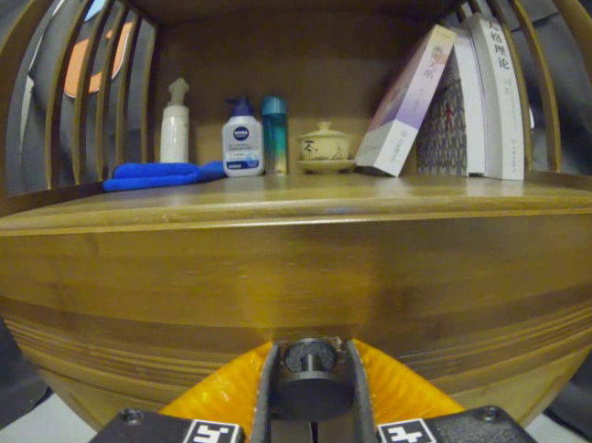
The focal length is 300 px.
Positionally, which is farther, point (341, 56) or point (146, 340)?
point (341, 56)

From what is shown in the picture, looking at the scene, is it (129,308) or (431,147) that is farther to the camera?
(431,147)

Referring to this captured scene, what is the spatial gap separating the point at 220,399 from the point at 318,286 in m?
0.070

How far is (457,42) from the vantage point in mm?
264

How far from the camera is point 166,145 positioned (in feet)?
1.423

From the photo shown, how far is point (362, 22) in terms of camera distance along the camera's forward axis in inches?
16.65

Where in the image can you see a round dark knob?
(312, 375)

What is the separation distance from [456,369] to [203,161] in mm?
499

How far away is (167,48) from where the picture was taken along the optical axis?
44.3 centimetres

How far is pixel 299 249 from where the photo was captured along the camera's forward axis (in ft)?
0.402

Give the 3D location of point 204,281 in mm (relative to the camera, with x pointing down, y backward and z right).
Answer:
(31, -128, -42)

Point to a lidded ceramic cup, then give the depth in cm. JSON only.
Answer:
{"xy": [324, 148], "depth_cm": 41.2}

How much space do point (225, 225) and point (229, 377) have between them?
0.072 m

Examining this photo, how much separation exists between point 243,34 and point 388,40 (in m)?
0.270

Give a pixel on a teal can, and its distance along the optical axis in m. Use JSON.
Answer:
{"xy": [274, 133], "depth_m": 0.460}

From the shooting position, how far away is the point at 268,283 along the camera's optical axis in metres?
0.127

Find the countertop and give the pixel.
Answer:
[309,204]

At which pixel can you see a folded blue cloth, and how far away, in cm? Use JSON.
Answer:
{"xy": [161, 174], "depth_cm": 36.7}

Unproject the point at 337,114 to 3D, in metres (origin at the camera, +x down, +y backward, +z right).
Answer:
(-0.210, -0.469, 0.067)

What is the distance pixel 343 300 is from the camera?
12.8cm

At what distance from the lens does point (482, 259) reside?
4.77 inches

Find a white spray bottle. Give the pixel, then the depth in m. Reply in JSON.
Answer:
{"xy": [176, 125], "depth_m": 0.431}
